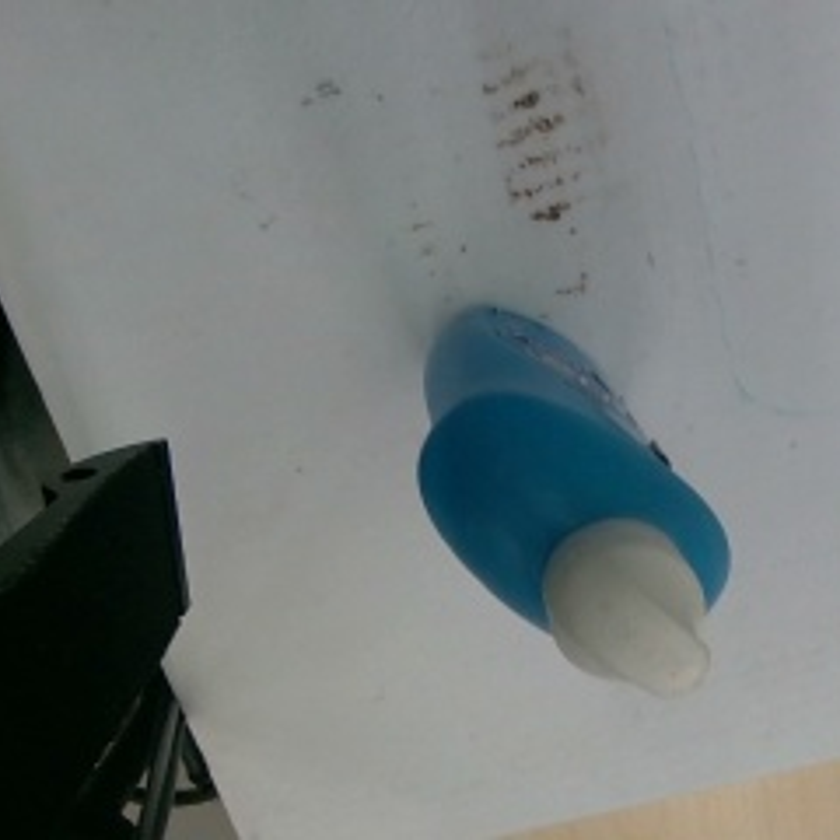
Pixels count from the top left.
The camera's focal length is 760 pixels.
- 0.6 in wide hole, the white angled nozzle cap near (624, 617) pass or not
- no
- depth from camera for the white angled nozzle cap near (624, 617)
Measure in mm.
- approximately 152 mm
